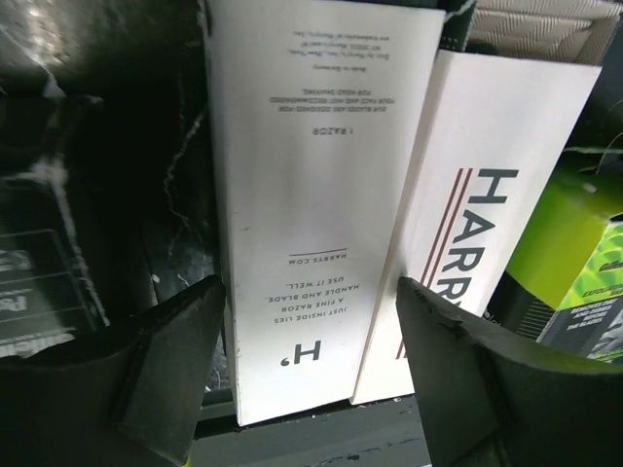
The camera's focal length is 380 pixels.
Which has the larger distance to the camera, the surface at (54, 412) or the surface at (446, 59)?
The surface at (446, 59).
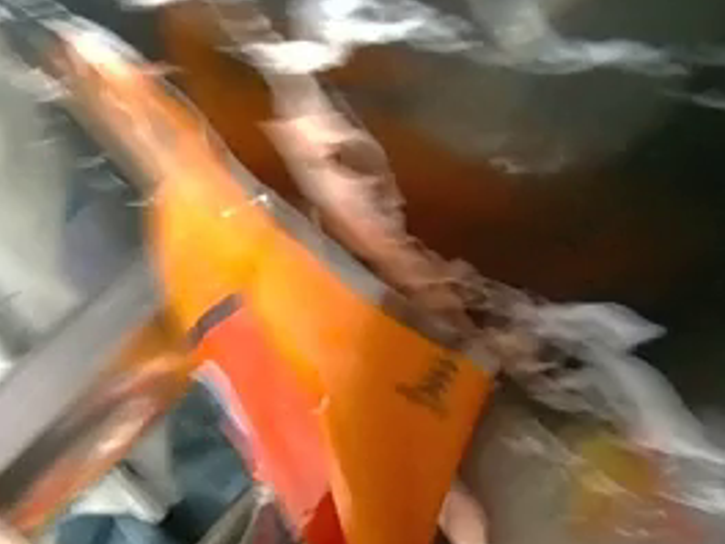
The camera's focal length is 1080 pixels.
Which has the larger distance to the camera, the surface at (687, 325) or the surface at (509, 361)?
The surface at (509, 361).
